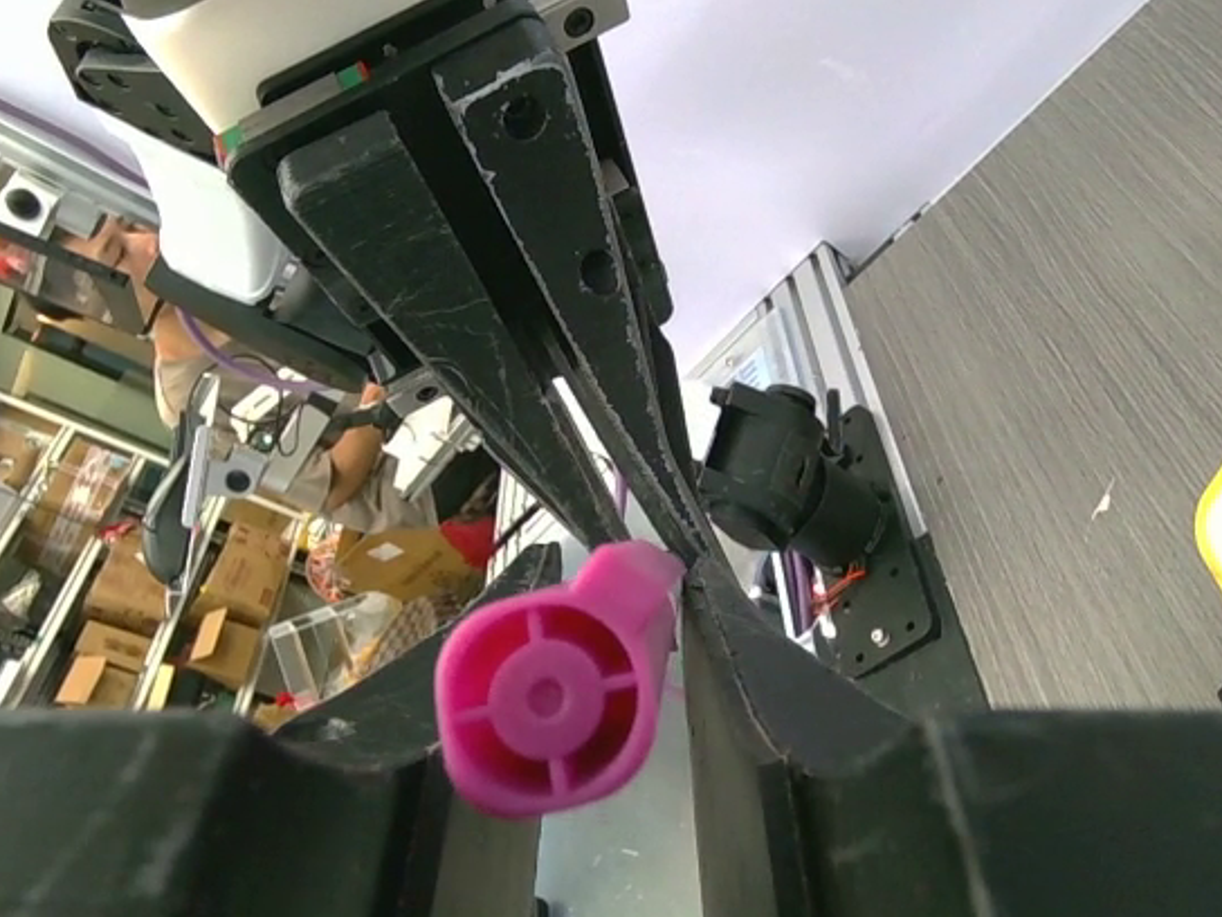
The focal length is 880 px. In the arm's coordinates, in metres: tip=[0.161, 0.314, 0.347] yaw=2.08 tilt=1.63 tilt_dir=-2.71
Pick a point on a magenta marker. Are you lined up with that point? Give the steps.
Magenta marker: at (553, 673)
Spot straight below the gripper: right of the image
Error right in the image: about 0.043 m, after correcting for the viewing angle (in raw pixels, the point is left of the landing spot)
Error up in the image: about -0.057 m
Image right, in the arm's axes = (cos(yaw), sin(yaw)) = (cos(2.08), sin(2.08)) = (-0.487, 0.873)
Image up, in the arm's axes = (-sin(yaw), cos(yaw)) = (-0.873, -0.487)
Move = error right * image right + error up * image up = 0.043 * (-0.487, 0.873) + (-0.057) * (-0.873, -0.487) = (0.029, 0.065) m
Target = tip + move = (0.161, 0.314) + (0.029, 0.065) = (0.190, 0.379) m
Distance to move = sqrt(0.029^2 + 0.065^2) = 0.071 m
Lined up (within 0.02 m)? 0.071 >= 0.02, so no
